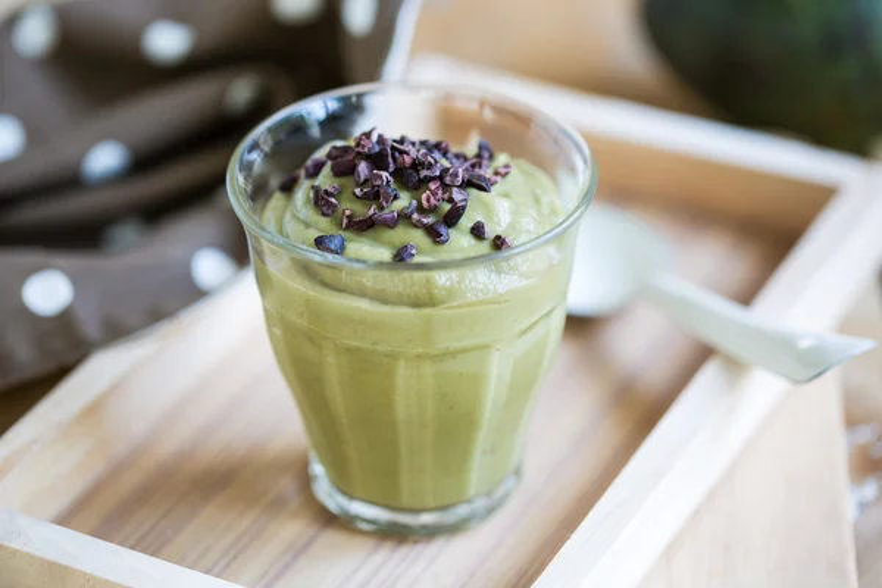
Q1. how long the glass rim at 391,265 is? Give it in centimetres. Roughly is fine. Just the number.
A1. 8

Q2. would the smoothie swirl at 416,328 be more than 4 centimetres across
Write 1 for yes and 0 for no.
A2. 1

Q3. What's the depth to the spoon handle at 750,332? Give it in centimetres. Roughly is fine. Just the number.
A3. 40

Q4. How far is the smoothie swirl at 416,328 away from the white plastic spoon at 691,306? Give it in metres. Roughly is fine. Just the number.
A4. 0.11

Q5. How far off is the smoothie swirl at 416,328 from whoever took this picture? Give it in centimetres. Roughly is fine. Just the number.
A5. 34

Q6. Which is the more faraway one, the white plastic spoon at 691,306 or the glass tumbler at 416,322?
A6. white plastic spoon

